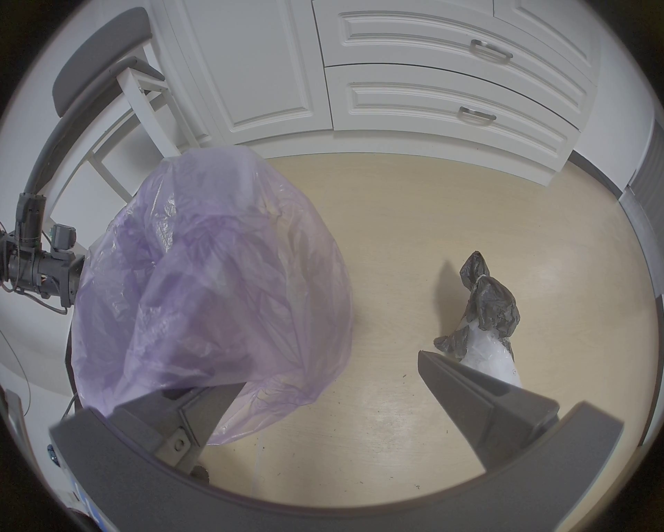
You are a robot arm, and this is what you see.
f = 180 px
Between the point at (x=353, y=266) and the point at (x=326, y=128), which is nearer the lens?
point at (x=353, y=266)
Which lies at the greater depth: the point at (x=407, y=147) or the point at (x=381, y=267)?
point at (x=407, y=147)
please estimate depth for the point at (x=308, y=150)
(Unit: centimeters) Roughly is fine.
54
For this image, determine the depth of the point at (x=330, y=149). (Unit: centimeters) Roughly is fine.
53
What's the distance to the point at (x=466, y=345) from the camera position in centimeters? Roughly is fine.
19
